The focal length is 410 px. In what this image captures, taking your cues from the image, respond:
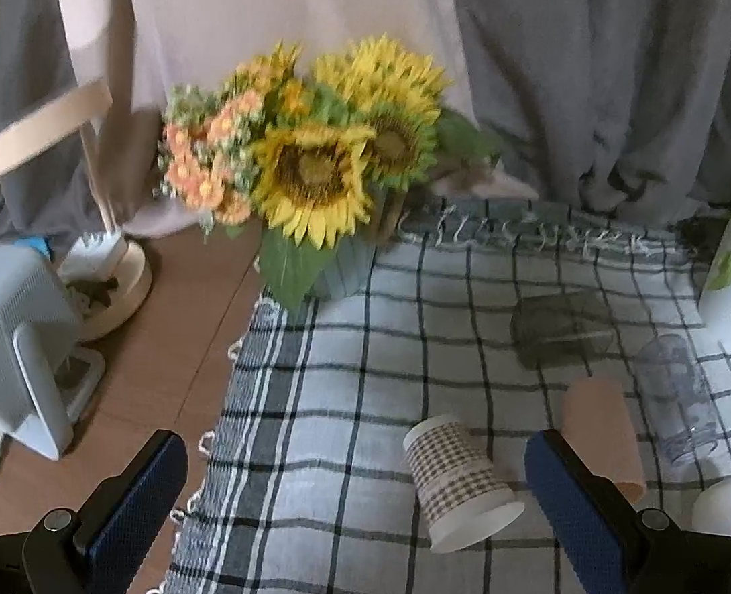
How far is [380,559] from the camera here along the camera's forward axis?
26.5 cm

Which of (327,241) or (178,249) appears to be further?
(178,249)

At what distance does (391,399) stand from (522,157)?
1.294ft

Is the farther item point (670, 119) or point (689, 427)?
point (670, 119)

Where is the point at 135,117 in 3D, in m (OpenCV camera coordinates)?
(-0.344, -0.275, 0.509)

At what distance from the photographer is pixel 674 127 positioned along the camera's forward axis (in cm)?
34.8

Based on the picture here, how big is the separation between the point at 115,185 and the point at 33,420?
15.23 inches

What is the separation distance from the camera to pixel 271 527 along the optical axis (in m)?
0.284

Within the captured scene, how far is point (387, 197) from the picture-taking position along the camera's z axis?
405 millimetres

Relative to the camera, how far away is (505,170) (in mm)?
558

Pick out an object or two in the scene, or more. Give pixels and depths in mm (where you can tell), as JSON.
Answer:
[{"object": "pink cup", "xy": [605, 431], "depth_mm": 279}, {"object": "white cup", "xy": [726, 508]}, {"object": "clear bottle-like cup", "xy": [679, 397]}, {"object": "dark glass", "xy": [562, 327]}, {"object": "patterned paper cup", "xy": [458, 481], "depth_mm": 253}]

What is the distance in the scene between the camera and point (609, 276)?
48.6cm

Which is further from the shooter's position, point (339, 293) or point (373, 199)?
point (339, 293)

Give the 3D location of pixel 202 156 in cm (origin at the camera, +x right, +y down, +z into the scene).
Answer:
(-11.7, -10.3, 27.0)

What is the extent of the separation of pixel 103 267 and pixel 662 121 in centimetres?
72.5

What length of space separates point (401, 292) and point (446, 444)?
0.221 m

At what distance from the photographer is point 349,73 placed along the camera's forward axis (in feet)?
0.992

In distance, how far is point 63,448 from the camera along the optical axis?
309 mm
